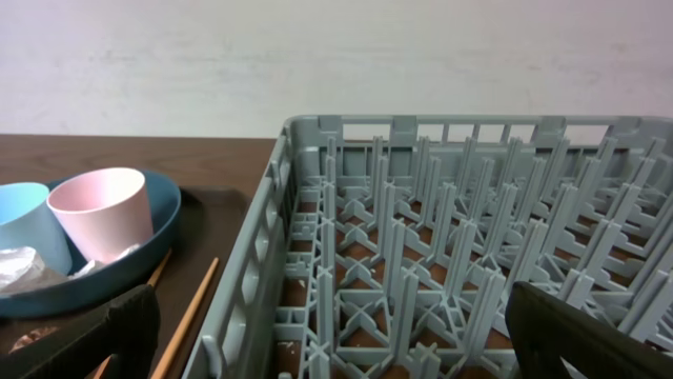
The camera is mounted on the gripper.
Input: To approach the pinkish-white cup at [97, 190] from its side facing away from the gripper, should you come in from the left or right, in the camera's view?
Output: left
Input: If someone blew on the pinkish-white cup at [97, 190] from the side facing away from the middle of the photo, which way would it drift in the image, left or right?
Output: right
